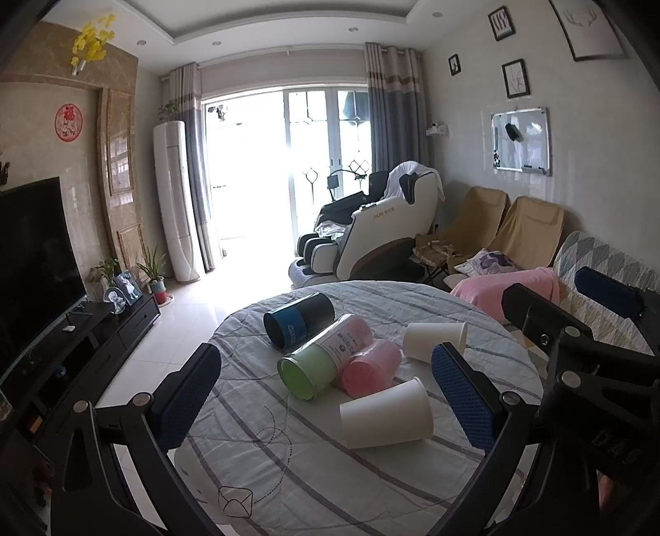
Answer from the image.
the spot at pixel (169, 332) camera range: 1.63 m
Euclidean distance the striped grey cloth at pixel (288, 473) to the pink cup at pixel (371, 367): 0.15 m
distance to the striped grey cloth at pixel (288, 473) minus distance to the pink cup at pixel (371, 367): -0.08 m
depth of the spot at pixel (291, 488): 0.18 m
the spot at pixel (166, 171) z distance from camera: 2.05 m
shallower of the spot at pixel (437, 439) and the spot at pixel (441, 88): the spot at pixel (437, 439)
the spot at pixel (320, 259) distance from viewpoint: 1.92 m
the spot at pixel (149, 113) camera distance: 1.87 m
